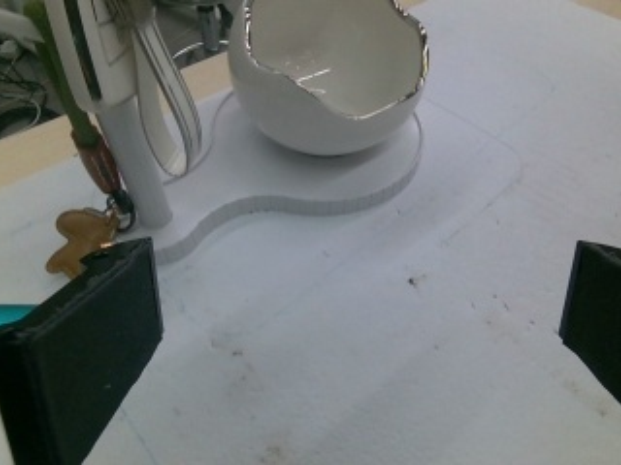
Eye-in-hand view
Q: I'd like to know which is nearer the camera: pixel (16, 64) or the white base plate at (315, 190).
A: white base plate at (315, 190)
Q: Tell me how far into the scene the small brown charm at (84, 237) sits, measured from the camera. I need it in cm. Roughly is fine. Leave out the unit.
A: 25
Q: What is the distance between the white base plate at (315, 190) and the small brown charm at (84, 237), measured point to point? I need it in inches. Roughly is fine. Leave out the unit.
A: 6
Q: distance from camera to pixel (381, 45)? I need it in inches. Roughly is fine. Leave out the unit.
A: 12
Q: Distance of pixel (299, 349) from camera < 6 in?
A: no
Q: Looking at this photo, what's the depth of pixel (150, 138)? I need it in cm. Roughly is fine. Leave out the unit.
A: 22
